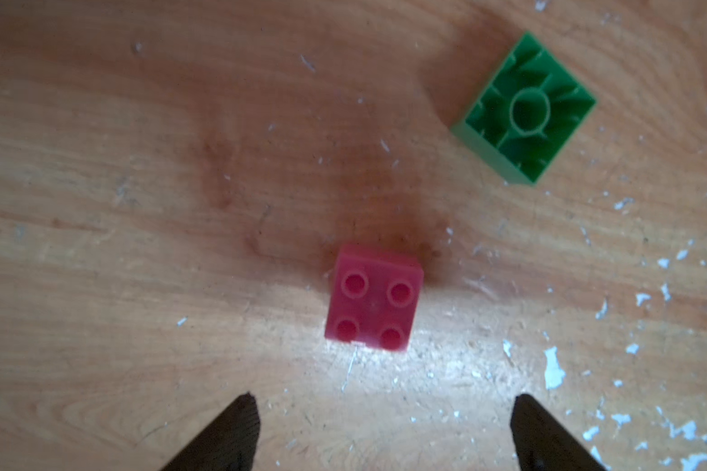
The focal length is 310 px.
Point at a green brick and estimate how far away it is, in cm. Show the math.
Position in the image: (533, 104)
Endpoints: (487, 83), (565, 143)
Span in the image = √((565 - 487)² + (143 - 83)²) = 98 px
Physical span ≈ 3.2 cm
Depth = focal length × physical span / span in the image = 310 × 3.2 / 98 = 10.1 cm
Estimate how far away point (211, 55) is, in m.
0.11
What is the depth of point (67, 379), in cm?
13.2
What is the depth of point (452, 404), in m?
0.14
